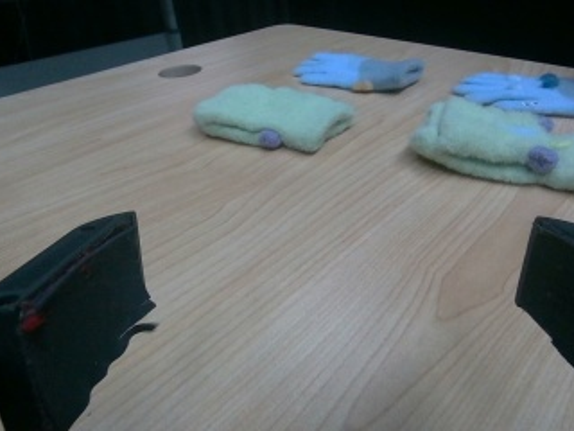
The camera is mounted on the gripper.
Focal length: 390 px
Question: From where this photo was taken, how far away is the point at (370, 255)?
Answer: Approx. 18.6 cm.

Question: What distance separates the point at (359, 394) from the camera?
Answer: Approx. 13.1 cm.

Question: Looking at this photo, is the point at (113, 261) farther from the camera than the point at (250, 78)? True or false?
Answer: False.

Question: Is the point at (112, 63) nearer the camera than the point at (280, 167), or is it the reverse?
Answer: The point at (280, 167).

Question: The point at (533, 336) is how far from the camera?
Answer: Approx. 14.4 cm.

